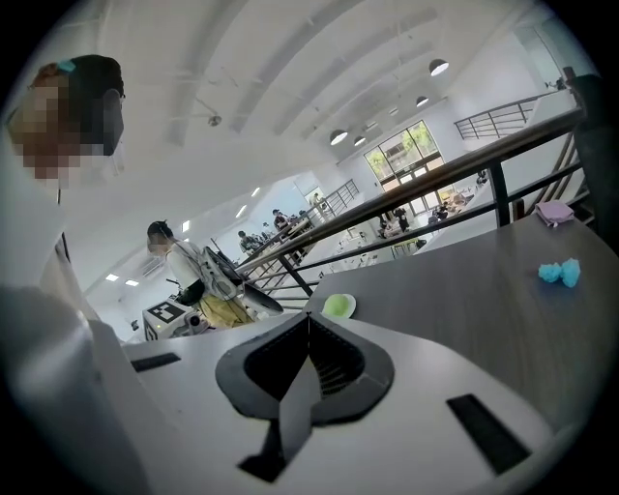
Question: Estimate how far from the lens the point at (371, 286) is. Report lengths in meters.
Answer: 0.549 m

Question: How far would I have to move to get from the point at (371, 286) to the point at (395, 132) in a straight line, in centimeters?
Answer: 595.4 cm

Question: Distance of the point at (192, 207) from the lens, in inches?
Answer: 72.8 in

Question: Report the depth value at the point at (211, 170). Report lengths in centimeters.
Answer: 206.0 cm

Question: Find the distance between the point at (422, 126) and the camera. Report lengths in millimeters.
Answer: 3517 mm

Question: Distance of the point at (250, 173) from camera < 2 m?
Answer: no

